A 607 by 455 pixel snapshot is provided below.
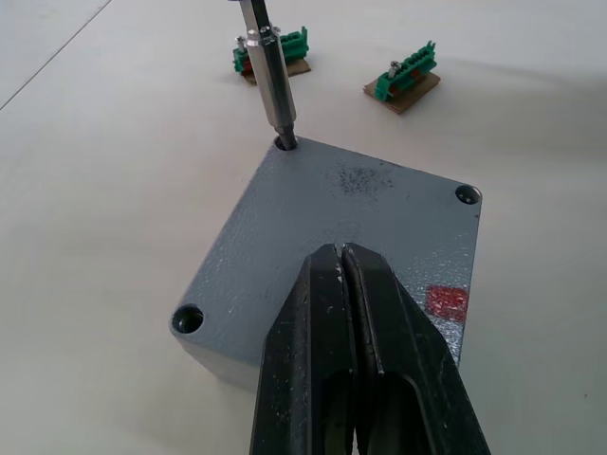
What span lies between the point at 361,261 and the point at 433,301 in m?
0.028

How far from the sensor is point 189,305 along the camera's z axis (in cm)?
9.8

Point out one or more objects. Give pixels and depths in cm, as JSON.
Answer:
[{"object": "lid", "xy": [365, 204], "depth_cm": 11.6}]

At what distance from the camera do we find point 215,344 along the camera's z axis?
0.092 meters

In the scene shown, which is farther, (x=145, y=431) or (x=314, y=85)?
(x=314, y=85)

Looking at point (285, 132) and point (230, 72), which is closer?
point (285, 132)

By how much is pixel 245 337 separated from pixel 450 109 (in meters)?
0.190

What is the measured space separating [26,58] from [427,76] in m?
0.261

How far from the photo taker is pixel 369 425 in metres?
0.063

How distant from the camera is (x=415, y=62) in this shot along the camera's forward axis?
0.730 feet

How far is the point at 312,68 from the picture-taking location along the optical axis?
0.239m

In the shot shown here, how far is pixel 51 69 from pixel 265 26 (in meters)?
0.211

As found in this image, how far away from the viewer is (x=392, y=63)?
20.6cm

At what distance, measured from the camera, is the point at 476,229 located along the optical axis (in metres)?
0.113

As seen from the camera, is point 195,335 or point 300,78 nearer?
point 195,335

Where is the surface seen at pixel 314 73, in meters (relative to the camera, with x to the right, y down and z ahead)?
(0.007, -0.098, 0.237)

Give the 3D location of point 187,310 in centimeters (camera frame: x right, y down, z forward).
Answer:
(-3.1, 2.2, 9.8)

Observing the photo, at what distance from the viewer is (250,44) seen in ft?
0.330
